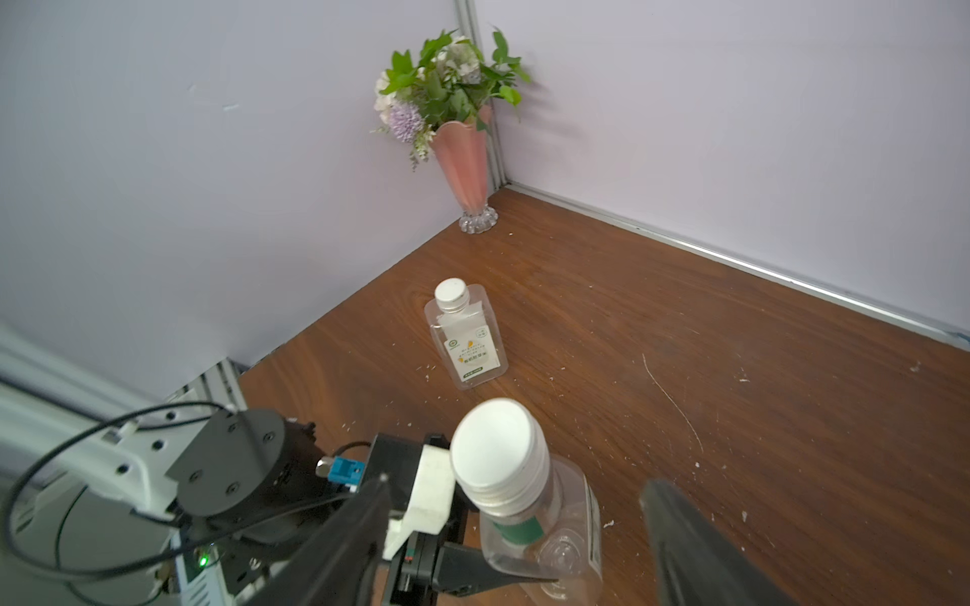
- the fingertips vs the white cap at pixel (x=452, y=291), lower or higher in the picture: Lower.
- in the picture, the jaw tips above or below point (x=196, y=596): Above.
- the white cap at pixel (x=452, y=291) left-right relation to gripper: Left.
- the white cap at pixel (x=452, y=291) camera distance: 40.6cm.
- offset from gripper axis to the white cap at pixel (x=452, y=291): Left by 6.1cm, down by 7.9cm.
